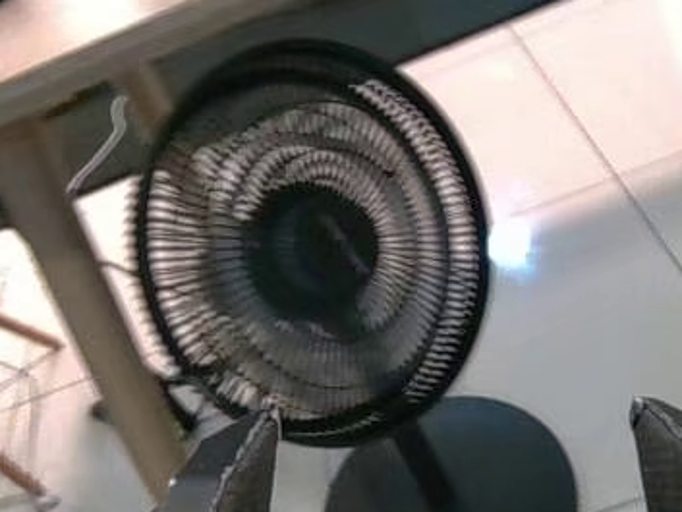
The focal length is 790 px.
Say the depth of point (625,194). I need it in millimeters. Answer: Roughly 1245 mm.
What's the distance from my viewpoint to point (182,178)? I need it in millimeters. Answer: Roughly 614 mm.
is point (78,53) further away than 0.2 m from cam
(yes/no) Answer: Yes.
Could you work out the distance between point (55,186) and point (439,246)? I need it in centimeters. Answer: Roughly 30.0 cm.
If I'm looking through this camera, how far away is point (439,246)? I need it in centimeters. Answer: Roughly 66.7 cm.
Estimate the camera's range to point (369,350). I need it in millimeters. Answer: Roughly 657 mm.
